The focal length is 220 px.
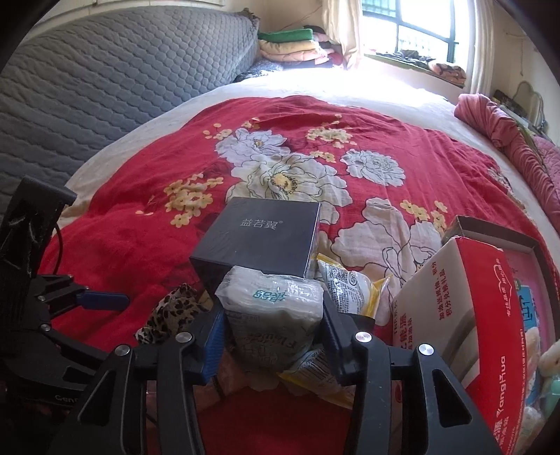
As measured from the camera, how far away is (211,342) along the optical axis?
0.077m

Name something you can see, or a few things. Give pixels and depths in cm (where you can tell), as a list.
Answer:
- red-and-white carton (466, 315)
- white plastic-wrapped tissue pack (272, 315): 9.6 cm
- pink quilt (507, 139)
- grey headboard (104, 87)
- yellow snack packet (346, 283): 14.2 cm
- dark box (263, 237): 13.6 cm

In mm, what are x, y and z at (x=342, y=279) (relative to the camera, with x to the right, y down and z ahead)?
(47, 28, 146)

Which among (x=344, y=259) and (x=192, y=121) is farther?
(x=192, y=121)

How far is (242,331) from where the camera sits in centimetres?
10.7

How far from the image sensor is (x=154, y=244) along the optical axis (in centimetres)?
21.0

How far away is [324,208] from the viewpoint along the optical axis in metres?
0.234

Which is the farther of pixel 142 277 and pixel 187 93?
pixel 187 93

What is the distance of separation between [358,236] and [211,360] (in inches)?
6.87

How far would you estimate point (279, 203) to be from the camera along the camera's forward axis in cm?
16.1

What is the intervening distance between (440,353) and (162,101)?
3.102ft

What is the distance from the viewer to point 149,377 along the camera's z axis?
0.200 feet

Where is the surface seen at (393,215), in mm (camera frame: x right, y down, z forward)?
(131, -27, 214)

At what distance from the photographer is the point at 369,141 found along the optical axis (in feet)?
1.182

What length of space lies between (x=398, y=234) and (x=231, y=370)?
196 mm

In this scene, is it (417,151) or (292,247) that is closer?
(292,247)

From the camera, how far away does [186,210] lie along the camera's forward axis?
0.246 m

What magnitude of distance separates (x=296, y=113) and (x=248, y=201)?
37.5 centimetres
